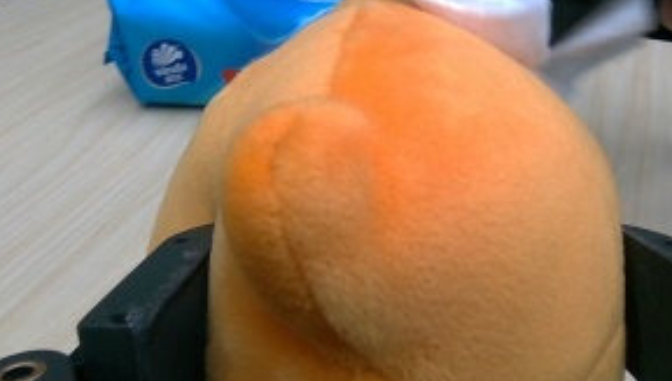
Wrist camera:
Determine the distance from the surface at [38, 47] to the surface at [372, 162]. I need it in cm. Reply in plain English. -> About 42.2 centimeters, straight-line.
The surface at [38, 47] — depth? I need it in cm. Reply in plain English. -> That's 40.3 centimeters.
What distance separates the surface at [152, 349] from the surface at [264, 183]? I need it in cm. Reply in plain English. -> About 2.7 centimeters apart.
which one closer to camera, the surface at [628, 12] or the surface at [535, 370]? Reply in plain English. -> Should be the surface at [535, 370].
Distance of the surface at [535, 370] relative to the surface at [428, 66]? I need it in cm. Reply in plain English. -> roughly 4.5 centimeters
